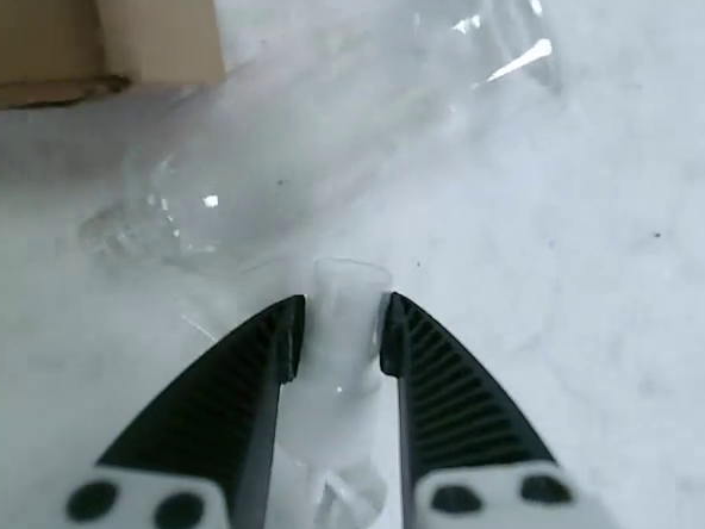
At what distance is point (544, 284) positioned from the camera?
0.153 m

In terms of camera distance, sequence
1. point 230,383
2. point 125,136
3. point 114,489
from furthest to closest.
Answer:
point 125,136 > point 230,383 > point 114,489

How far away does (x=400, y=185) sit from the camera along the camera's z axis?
146 millimetres

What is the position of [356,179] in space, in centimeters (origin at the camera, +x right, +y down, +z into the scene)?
(0.1, -2.3, 14.6)

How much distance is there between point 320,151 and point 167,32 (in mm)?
49

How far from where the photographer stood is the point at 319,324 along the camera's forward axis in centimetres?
15.4

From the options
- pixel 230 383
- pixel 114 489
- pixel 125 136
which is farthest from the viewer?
pixel 125 136

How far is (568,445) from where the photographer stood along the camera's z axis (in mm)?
170

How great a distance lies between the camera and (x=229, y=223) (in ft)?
0.500

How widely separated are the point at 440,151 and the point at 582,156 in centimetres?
3.7

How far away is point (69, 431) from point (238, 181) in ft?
0.339

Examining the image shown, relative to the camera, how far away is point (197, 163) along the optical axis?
5.82 inches

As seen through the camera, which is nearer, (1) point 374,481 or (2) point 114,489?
(2) point 114,489

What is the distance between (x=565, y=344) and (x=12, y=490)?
0.190m

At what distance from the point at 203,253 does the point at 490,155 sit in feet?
0.279

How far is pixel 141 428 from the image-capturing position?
89 millimetres

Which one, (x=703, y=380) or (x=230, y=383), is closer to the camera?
(x=230, y=383)

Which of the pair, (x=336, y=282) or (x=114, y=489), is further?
(x=336, y=282)

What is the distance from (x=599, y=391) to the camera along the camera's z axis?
0.163 m

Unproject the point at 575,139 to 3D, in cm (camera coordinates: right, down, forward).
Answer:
(5.8, -3.2, 13.9)

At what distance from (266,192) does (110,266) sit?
0.173ft

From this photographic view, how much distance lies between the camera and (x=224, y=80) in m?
0.140

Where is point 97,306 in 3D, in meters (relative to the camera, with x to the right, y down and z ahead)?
(-0.077, 0.013, 0.164)
